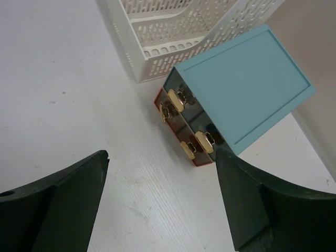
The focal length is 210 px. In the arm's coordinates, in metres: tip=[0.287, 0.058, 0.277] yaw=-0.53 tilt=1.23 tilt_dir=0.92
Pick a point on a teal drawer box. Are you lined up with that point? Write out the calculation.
Teal drawer box: pixel (247, 89)
Spot straight below the gripper: (122, 182)
Offset right in the picture ~ 0.173 m
Offset up in the picture ~ 0.137 m
Picture right, in the arm's axes = (cos(yaw), sin(yaw)) = (cos(-0.53), sin(-0.53)) = (0.863, -0.506)
Picture up, in the arm's axes = (-sin(yaw), cos(yaw)) = (0.506, 0.863)
Move = offset right * picture right + offset up * picture up = 0.173 * (0.863, -0.506) + 0.137 * (0.506, 0.863) = (0.219, 0.031) m
Target = tip + move = (0.287, 0.058) + (0.219, 0.031) = (0.506, 0.089) m
Length of the move = sqrt(0.219**2 + 0.031**2) = 0.221 m
Lined up (within 0.02 m)? 0.221 >= 0.02, so no
